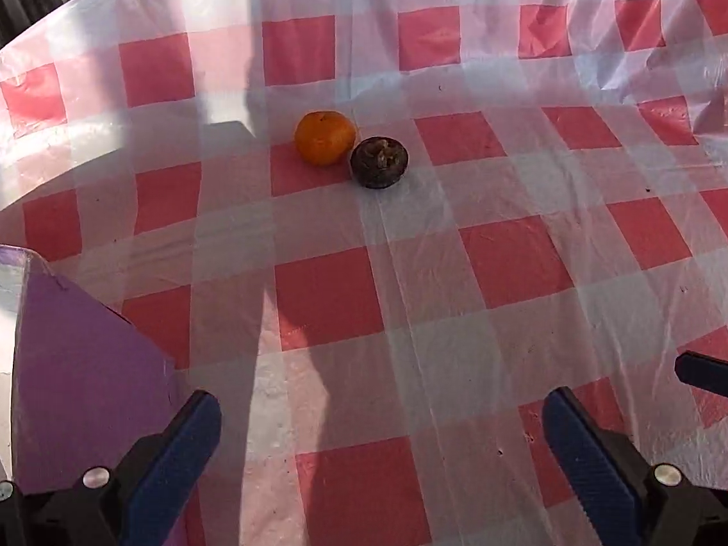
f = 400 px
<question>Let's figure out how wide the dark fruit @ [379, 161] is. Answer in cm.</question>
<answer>Best guess: 3.8 centimeters.</answer>
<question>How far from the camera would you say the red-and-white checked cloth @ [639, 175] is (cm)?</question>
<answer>Close to 25.9 centimeters.</answer>
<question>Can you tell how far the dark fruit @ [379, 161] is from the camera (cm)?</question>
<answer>24.2 centimeters from the camera.</answer>
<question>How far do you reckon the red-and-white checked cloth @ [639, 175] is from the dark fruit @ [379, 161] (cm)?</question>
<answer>They're about 20.8 centimeters apart.</answer>
